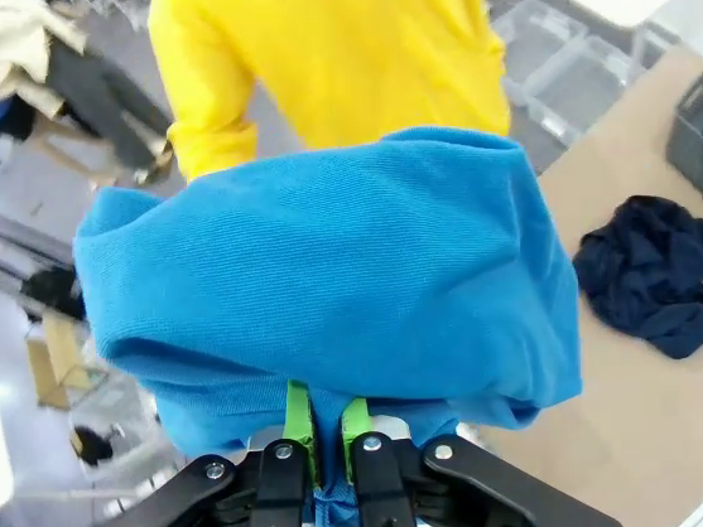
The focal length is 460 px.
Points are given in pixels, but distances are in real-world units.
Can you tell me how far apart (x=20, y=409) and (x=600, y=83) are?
3.65 meters

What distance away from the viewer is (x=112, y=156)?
2.56 m

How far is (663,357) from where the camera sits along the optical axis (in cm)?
57.9

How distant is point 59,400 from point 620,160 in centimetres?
229.6

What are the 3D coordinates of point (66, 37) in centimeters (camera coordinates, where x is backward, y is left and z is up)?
(-153.3, 122.8, 98.7)

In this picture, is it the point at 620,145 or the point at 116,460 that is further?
the point at 116,460

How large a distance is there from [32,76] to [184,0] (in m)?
1.56

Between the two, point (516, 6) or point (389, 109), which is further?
point (516, 6)

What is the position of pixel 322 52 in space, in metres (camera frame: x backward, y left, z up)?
(-0.557, 0.037, 0.278)

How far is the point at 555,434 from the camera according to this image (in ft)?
1.97

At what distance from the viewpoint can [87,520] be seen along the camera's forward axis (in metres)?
1.80

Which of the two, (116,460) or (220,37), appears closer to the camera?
(220,37)

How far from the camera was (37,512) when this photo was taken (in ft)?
6.37

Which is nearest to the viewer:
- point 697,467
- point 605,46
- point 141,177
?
point 697,467

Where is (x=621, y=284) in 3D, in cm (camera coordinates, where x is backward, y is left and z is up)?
(-60.4, -40.6, -3.1)

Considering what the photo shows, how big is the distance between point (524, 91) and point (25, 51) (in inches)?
80.42

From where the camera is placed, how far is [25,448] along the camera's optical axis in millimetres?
2124

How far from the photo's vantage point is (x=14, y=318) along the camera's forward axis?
2565mm

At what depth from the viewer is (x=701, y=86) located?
1.973ft

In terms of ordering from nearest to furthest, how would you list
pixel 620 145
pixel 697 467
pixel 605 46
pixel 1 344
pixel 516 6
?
pixel 697 467
pixel 620 145
pixel 605 46
pixel 516 6
pixel 1 344

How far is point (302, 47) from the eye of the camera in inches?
21.41

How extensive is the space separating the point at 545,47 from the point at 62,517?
136.55 inches

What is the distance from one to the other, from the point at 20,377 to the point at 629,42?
3.98 m
